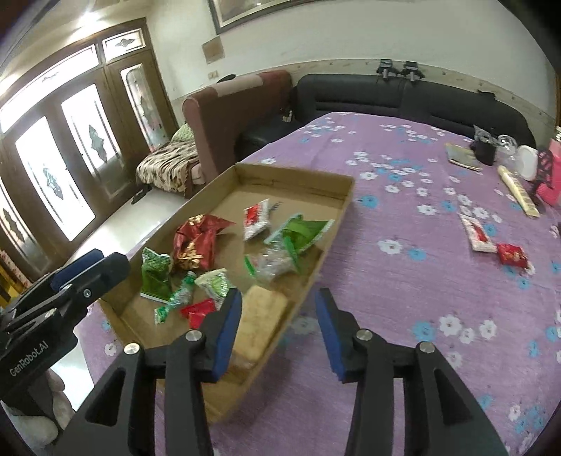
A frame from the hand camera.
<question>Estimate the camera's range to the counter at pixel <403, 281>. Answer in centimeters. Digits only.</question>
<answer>18.5</answer>
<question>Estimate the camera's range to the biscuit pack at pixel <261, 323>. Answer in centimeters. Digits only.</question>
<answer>16.9</answer>
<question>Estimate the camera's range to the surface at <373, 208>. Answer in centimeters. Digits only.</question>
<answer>26.6</answer>
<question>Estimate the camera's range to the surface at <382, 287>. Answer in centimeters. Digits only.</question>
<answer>18.7</answer>
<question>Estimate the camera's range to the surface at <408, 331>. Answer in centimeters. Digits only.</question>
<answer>14.9</answer>
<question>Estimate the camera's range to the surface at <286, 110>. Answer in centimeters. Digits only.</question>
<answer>148.0</answer>
